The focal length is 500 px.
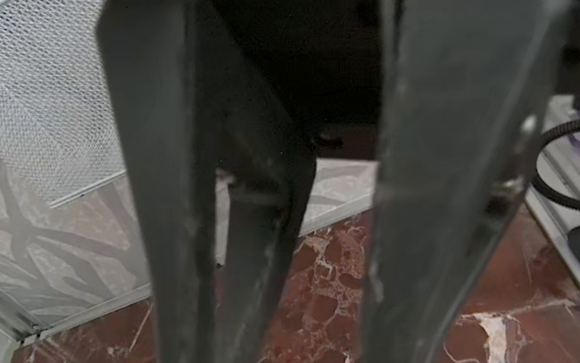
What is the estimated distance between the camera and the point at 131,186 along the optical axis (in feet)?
0.286

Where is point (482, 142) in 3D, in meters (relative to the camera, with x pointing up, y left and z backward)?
(0.004, -0.025, -0.067)

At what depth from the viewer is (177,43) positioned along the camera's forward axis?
0.086 metres

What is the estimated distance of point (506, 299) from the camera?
1.517 ft

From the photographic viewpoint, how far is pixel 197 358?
0.085m

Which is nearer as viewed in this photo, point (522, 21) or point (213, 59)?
point (522, 21)

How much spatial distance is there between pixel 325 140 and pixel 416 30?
6.1cm

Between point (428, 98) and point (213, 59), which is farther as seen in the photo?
point (213, 59)

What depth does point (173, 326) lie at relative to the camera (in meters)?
0.083

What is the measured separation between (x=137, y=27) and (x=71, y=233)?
2.239 ft

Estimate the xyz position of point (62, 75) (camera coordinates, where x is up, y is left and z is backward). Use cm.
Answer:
(10.2, 24.1, -55.1)

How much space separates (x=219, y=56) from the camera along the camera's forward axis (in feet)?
0.304

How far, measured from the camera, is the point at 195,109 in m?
0.085

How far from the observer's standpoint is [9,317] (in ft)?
2.446

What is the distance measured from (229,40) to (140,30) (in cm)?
1.6

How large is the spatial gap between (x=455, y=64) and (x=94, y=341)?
0.684 meters

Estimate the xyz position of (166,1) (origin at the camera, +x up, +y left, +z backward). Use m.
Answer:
(0.027, 0.020, -0.087)

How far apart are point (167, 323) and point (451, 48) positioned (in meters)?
0.059

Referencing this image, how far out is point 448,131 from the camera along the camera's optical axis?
6.8 centimetres
